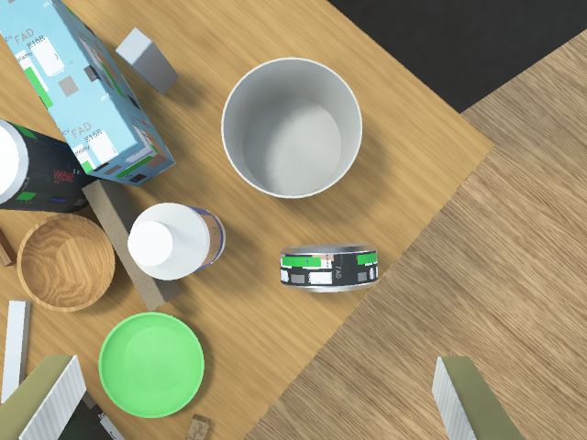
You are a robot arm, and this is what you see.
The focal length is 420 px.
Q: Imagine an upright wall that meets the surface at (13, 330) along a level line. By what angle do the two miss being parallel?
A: ~90 deg
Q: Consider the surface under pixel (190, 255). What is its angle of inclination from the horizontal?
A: ~58 deg
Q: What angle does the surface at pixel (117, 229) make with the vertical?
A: ~89 deg
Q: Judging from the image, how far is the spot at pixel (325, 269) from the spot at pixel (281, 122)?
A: ~15.9 cm
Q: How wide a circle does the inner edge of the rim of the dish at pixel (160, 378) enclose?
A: ~9.4 cm
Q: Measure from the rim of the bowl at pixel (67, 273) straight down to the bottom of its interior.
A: ~2.4 cm
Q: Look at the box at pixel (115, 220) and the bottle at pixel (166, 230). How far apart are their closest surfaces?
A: ~0.8 cm
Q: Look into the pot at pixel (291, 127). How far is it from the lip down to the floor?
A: ~7.7 cm
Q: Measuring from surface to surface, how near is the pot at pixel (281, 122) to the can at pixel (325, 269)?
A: ~4.1 cm
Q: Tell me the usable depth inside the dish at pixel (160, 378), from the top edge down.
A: ~1.5 cm
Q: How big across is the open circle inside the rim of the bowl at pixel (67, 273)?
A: ~8.2 cm
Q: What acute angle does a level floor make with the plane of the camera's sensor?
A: ~1 deg
